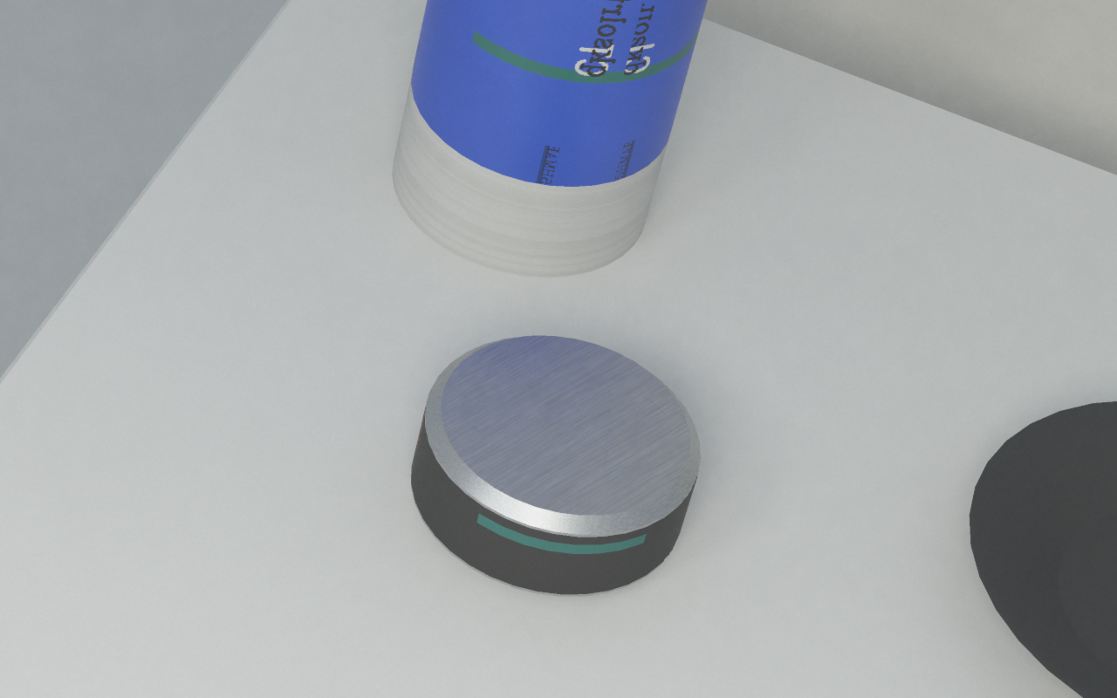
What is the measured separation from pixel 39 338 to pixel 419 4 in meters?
0.230

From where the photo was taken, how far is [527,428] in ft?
3.482

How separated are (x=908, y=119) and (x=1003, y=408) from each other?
14.8 centimetres

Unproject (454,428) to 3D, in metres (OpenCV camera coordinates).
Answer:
(-0.031, 0.024, 1.055)

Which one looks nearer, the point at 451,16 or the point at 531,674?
the point at 531,674

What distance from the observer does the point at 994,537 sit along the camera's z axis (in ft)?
3.582

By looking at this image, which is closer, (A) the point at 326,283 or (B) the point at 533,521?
(B) the point at 533,521

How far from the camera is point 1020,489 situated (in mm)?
1113

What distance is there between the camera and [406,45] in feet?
4.079

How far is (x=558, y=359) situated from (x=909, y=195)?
20.2 centimetres

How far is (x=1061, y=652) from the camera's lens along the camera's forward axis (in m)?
1.067

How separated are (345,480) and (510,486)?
64mm

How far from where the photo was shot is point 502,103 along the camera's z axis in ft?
3.678

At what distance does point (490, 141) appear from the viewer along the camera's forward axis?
44.56 inches

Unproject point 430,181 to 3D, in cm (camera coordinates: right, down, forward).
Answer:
(-4.2, -5.5, 115.8)

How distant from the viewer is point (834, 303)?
1186mm

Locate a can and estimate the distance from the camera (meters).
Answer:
(554,465), 1.052 meters
